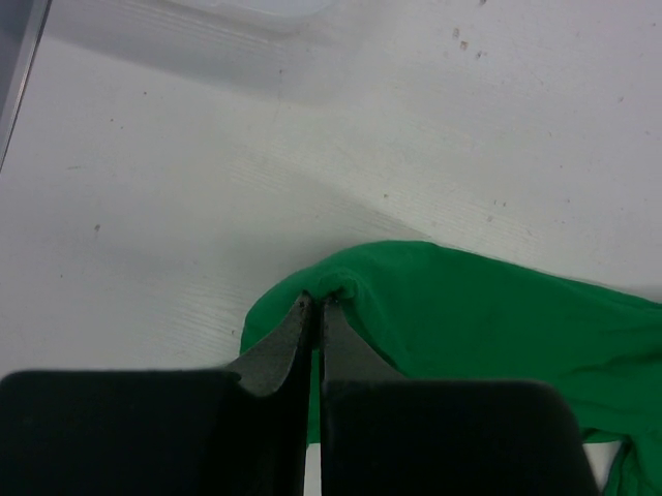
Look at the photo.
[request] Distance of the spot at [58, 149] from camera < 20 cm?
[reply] no
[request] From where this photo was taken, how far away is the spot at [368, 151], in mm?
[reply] In this image, the depth of the spot at [368, 151] is roughly 310 mm.
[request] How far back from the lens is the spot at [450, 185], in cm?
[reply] Along the camera's viewing axis, the spot at [450, 185] is 31.4 cm out.
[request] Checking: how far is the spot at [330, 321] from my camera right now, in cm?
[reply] The spot at [330, 321] appears at a camera distance of 11.4 cm.
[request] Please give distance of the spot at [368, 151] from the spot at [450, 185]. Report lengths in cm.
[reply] The estimated distance from the spot at [450, 185] to the spot at [368, 151] is 6.9 cm.
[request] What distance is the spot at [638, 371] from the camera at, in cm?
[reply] Seen from the camera, the spot at [638, 371] lies at a depth of 30.9 cm.
